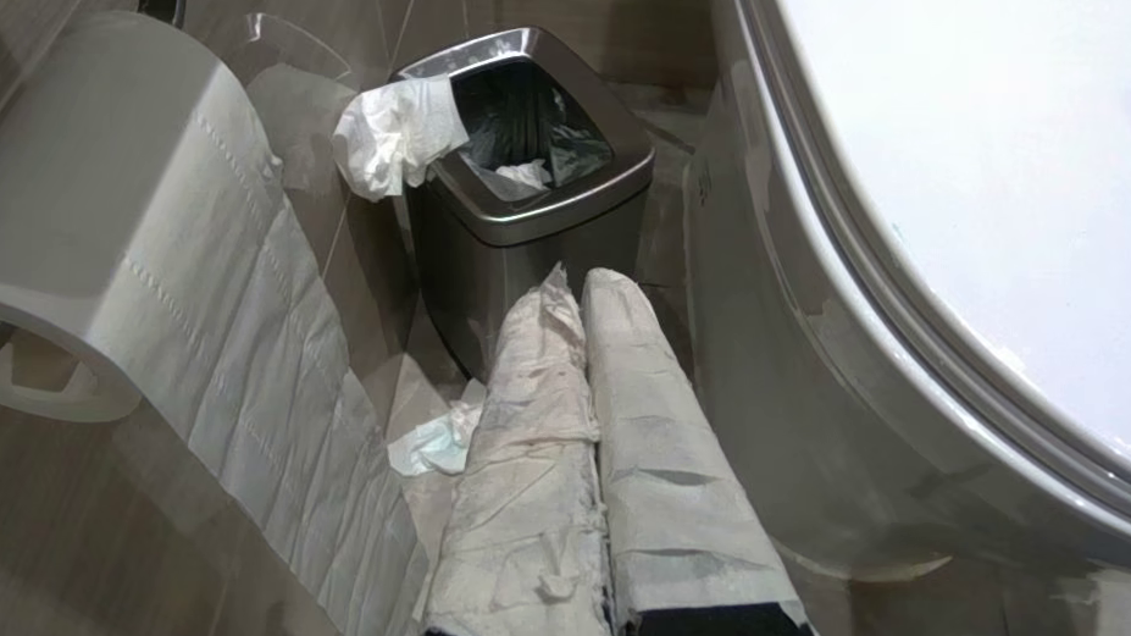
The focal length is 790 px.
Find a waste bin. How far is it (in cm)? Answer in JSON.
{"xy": [497, 228], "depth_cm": 65.5}
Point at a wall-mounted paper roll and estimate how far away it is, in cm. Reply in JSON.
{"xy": [117, 241], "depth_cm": 20.6}
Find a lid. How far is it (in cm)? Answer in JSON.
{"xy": [1023, 54], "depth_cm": 45.6}
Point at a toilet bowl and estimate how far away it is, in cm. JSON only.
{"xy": [985, 188], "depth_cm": 41.1}
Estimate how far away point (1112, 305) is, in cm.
37.2
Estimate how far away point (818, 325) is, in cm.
46.3
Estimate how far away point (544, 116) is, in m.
0.804
